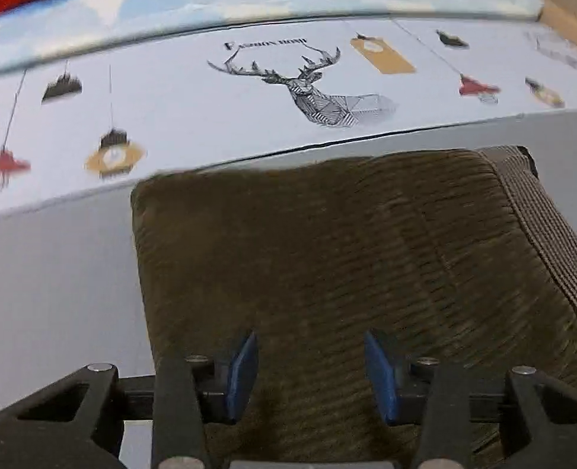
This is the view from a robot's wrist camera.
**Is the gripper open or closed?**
Open

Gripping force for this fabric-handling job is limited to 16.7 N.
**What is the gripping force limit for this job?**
The gripping force limit is 16.7 N.

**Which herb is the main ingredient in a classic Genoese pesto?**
Basil

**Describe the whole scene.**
A piece of dark brown ribbed fabric, which looks like a garment, lies on a grey surface in front of a gripper with blue-tipped fingers. Behind it is a white strip printed with a deer and small hanging ornaments in red, yellow and black.

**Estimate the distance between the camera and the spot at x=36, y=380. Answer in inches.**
In camera coordinates, the spot at x=36, y=380 has a depth of 9.9in.

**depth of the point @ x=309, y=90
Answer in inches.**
The z-distance from the camera to the point @ x=309, y=90 is 20.0in.

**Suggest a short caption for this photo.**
Brown ribbed fabric beneath a gripper

